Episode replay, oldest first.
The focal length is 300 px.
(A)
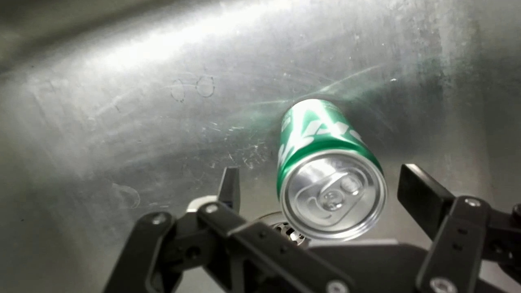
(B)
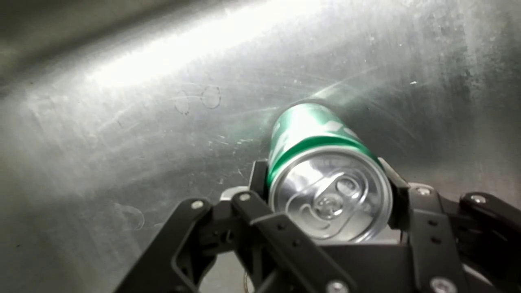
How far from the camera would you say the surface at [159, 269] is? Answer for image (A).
88 mm
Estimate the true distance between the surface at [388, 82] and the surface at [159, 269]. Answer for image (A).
213 mm
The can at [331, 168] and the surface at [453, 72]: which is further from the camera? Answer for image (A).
The surface at [453, 72]
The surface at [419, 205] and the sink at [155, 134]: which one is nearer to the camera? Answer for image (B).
The surface at [419, 205]
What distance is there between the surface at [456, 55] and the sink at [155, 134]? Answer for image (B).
227 mm
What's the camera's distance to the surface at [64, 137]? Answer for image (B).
240 mm
